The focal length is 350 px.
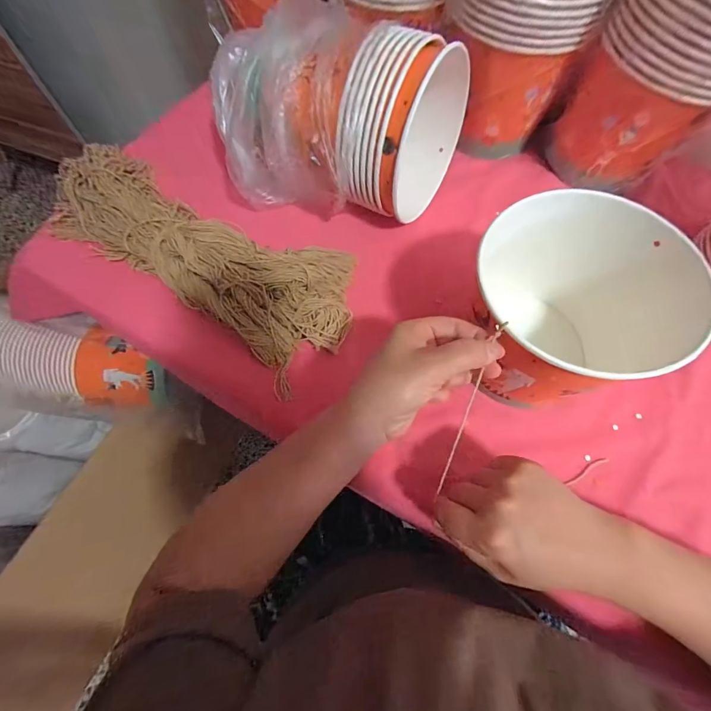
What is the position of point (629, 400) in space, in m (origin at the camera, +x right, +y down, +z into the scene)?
(0.275, 0.046, 0.351)

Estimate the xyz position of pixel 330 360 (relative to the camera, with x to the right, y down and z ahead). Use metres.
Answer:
(-0.026, 0.005, 0.373)

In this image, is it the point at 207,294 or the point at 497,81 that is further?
the point at 497,81

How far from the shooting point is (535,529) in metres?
0.219

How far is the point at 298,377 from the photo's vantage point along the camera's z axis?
0.365m

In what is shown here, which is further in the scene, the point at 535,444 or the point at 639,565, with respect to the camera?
the point at 535,444

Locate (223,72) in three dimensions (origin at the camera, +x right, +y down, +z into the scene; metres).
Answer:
(-0.144, -0.309, 0.382)

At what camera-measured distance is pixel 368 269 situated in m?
0.406

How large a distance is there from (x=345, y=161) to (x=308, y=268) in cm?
11.2

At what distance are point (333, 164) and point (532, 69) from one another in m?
0.259

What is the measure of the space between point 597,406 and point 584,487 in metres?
0.084

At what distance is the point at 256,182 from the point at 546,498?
17.02 inches

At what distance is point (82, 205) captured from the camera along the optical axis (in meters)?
0.411

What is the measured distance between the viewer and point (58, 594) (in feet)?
2.159

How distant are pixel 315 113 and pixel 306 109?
1.2 cm

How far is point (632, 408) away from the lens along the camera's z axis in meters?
0.348

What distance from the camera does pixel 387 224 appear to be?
43.1 cm

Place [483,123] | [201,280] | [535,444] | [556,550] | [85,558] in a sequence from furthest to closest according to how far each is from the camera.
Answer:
[85,558]
[483,123]
[201,280]
[535,444]
[556,550]

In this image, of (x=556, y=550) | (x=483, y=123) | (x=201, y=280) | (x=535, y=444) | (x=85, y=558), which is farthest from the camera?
(x=85, y=558)

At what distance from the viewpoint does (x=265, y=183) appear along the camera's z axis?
16.58 inches

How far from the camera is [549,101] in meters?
0.422

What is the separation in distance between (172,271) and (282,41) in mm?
252

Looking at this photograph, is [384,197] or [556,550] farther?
[384,197]
